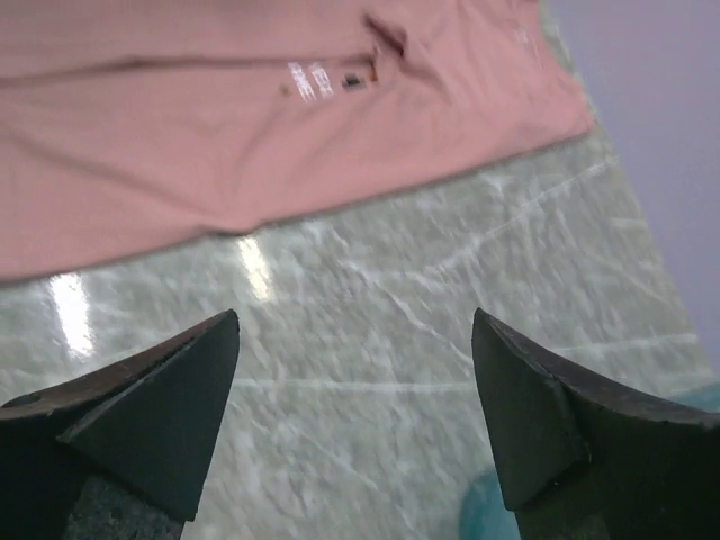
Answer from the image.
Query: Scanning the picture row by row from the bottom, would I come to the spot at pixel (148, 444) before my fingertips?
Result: Yes.
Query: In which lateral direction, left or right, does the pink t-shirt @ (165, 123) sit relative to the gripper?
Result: Left!
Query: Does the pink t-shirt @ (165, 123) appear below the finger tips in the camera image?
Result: No.
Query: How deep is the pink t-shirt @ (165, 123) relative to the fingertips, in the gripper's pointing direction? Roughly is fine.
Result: About 269 mm along the axis.
